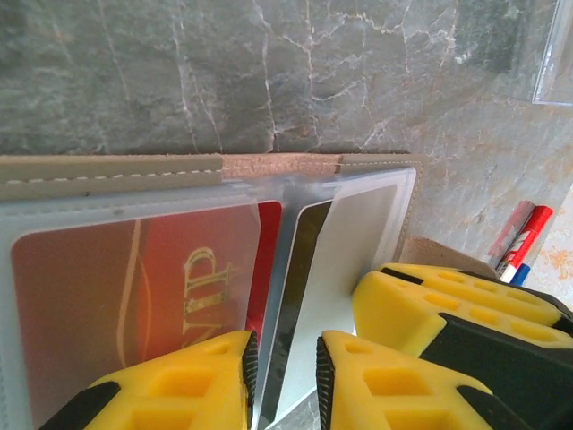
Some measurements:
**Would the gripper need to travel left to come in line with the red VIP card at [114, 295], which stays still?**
Yes.

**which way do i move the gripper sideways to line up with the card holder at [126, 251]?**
Left.

